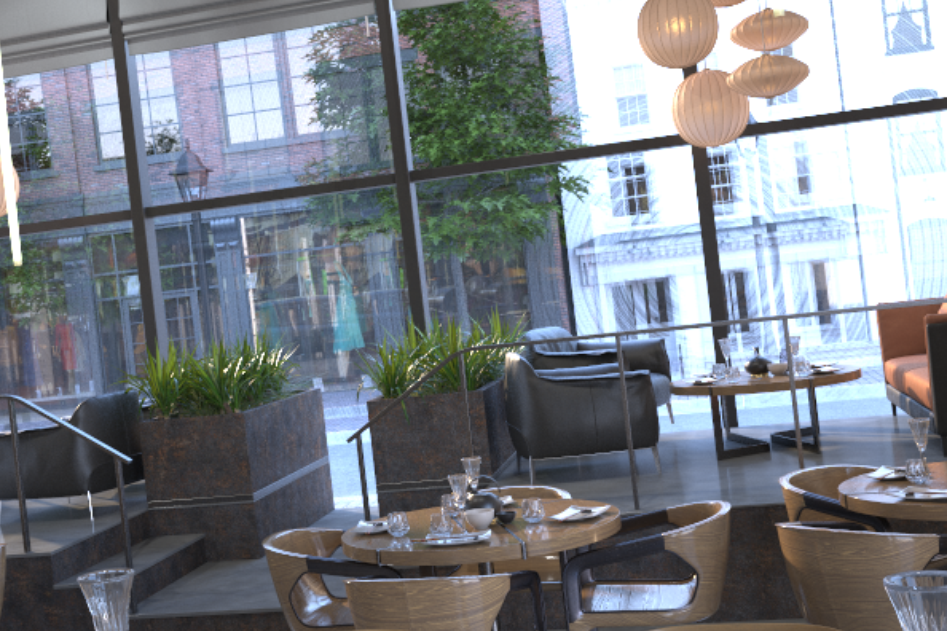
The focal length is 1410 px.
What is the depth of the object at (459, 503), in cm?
533.8
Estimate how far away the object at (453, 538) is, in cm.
520.6
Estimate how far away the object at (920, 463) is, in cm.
544.8
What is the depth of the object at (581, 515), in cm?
542.9
